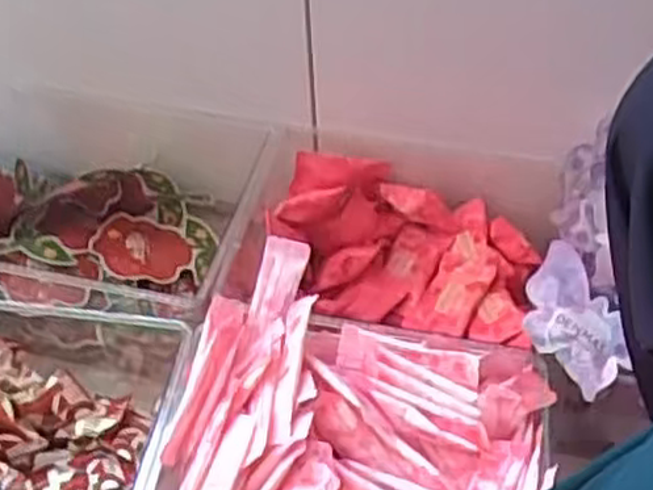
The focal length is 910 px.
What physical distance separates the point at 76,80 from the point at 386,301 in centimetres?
34.0

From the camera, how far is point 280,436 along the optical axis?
567mm

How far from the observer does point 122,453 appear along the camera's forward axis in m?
0.690

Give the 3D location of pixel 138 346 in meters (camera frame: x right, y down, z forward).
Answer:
(-0.153, 0.083, 0.751)

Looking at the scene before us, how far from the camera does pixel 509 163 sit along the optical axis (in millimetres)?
771

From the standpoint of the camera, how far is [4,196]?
32.20 inches

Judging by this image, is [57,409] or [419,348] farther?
[57,409]

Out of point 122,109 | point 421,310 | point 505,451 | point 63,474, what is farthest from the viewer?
point 122,109

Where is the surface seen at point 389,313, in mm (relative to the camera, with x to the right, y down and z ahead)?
(53, 57, 757)

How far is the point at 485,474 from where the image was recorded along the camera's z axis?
0.564m

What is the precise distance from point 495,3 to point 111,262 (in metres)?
0.420

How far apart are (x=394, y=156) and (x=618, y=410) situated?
28.9cm

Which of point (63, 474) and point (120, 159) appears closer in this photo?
point (63, 474)

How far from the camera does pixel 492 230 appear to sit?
0.760m

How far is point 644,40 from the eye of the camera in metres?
0.590

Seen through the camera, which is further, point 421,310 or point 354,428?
point 421,310

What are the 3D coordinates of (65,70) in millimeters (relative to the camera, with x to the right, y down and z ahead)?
(-229, -153, 819)

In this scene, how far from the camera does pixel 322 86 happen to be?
756mm

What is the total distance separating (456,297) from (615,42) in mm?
244

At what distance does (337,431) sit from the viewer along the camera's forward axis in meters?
0.585

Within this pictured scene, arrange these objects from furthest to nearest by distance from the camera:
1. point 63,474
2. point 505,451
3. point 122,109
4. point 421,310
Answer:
point 122,109, point 421,310, point 63,474, point 505,451

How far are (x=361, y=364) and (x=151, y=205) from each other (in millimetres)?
329

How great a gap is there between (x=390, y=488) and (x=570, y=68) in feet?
1.023
